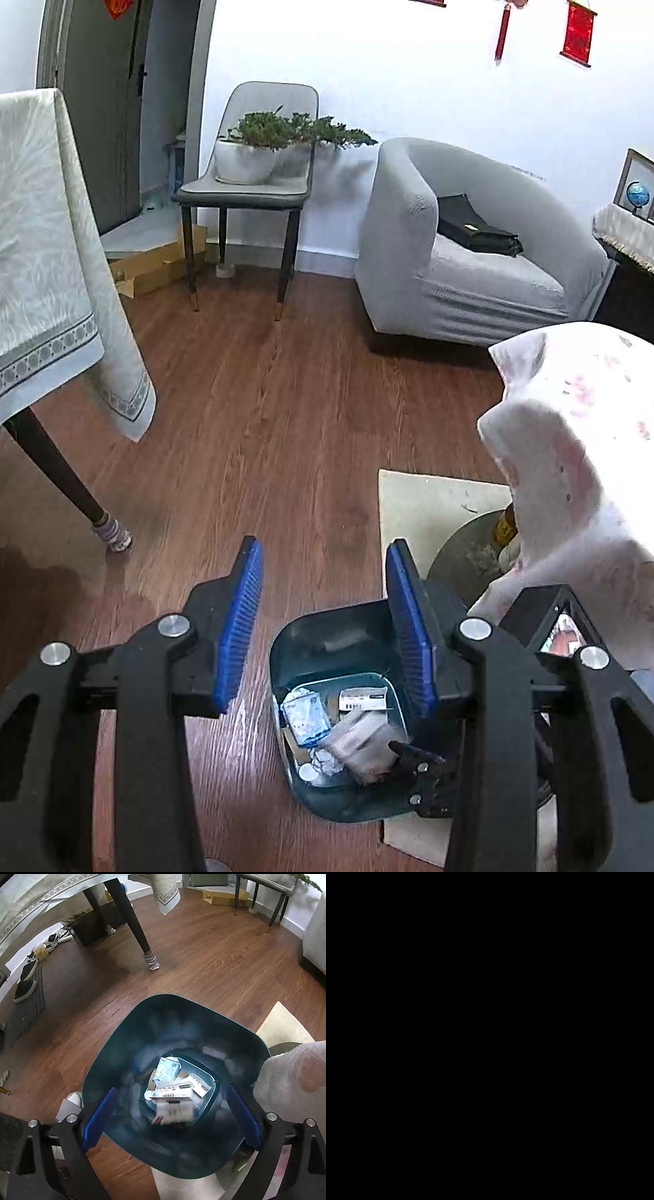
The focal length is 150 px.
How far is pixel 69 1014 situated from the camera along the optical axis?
1.998 ft

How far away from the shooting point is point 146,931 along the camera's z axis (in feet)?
2.561

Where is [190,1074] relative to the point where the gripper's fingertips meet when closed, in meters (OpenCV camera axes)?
(0.074, 0.069, 0.311)

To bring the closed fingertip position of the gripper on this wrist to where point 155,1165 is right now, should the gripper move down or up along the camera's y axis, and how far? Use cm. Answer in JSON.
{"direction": "down", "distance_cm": 11.7}

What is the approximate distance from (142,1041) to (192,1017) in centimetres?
11.2

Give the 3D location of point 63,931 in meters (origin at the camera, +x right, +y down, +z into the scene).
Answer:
(-0.903, -0.955, 0.919)

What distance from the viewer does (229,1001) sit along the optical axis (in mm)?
539

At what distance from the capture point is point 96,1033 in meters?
0.552

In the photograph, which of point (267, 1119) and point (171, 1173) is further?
point (171, 1173)

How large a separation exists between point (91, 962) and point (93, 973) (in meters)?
0.102

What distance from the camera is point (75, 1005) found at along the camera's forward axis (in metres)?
0.622

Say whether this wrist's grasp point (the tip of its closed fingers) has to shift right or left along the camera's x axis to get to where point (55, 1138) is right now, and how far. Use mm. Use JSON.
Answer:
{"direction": "left", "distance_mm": 63}

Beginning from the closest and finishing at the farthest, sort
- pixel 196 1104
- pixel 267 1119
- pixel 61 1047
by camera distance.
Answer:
pixel 267 1119, pixel 196 1104, pixel 61 1047

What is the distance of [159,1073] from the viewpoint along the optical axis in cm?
43.8

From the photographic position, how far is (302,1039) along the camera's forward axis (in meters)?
0.443

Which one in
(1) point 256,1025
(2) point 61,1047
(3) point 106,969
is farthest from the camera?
(3) point 106,969

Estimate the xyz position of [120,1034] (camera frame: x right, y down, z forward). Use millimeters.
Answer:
(-65, -5, 227)

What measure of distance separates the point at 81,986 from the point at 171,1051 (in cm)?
56.1

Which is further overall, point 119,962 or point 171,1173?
point 119,962

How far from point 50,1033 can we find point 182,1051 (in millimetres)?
620

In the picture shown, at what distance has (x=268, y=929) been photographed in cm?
75.0

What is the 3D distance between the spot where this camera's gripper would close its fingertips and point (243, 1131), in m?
0.072

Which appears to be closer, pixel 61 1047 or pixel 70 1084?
pixel 70 1084

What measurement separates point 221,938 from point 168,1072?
2.552 ft

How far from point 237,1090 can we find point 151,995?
540 mm

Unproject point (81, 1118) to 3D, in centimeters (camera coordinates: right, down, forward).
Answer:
(-4.6, 4.5, 6.9)

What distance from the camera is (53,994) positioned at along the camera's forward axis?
0.684 meters
